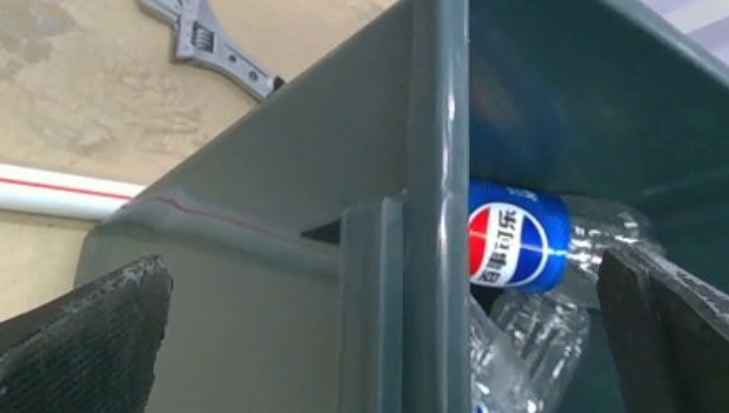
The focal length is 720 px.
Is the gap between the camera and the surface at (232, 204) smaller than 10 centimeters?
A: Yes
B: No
B
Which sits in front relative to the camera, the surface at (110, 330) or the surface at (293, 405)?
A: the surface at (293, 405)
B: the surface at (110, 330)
B
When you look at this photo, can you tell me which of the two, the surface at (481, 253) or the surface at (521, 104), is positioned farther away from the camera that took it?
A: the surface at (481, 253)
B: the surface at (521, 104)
A
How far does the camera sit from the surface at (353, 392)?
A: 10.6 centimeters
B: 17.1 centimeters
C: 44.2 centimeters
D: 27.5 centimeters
B
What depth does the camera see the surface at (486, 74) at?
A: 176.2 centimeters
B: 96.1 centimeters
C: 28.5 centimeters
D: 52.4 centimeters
C
